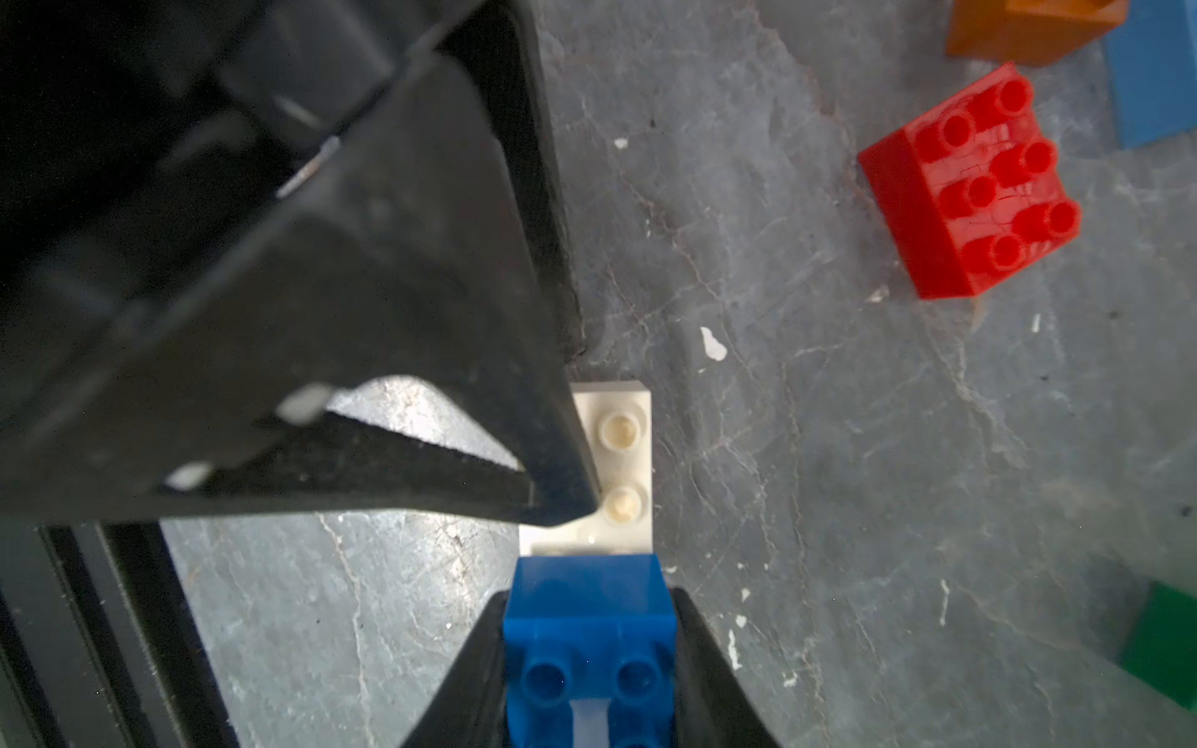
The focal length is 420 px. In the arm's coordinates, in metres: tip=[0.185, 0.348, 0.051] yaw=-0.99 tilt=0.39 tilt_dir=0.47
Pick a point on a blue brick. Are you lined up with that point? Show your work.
Blue brick: pixel (588, 602)
Spot straight below the gripper: (589, 612)
Gap right in the picture ≈ -0.001 m
Gap up in the picture ≈ 0.011 m
Picture right, in the arm's axes = (cos(yaw), sin(yaw)) = (cos(-0.99), sin(-0.99)) = (0.549, -0.836)
Picture up, in the arm's axes = (-sin(yaw), cos(yaw)) = (0.836, 0.549)
Move = gap right · picture right + gap up · picture up = -0.001 · (0.549, -0.836) + 0.011 · (0.836, 0.549) = (0.009, 0.007) m
Target = tip + move = (0.185, 0.348) + (0.009, 0.007) = (0.194, 0.355) m
Distance to move = √(0.009² + 0.007²) = 0.011 m
Lined up (within 0.02 m)? 0.011 < 0.02, so yes
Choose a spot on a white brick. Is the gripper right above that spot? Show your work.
White brick: pixel (621, 454)
Spot straight below the gripper: (589, 612)
Gap right in the picture ≈ 0.007 m
Gap up in the picture ≈ 0.034 m
Picture right, in the arm's axes = (cos(yaw), sin(yaw)) = (cos(-0.99), sin(-0.99)) = (0.549, -0.836)
Picture up, in the arm's axes = (-sin(yaw), cos(yaw)) = (0.836, 0.549)
Move = gap right · picture right + gap up · picture up = 0.007 · (0.549, -0.836) + 0.034 · (0.836, 0.549) = (0.032, 0.013) m
Target = tip + move = (0.185, 0.348) + (0.032, 0.013) = (0.217, 0.361) m
Distance to move = √(0.032² + 0.013²) = 0.035 m
Lined up (within 0.02 m)? 0.035 ≥ 0.02, so no
